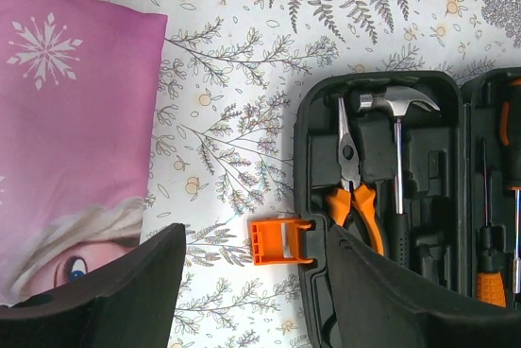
- Sliding the orange-handled pliers at [340, 200] toward the screwdriver at [518, 129]? Push it left or right, as the camera sees it?
= right
- If you reflected this image in a mirror held along its bottom edge, would the reflection show the orange-handled pliers at [340, 200] to the left or right of the screwdriver at [518, 129]?
= left
- If you stood beside the camera facing the same way as the lens, which side is the case at [445, 143] on, left or right?
= right
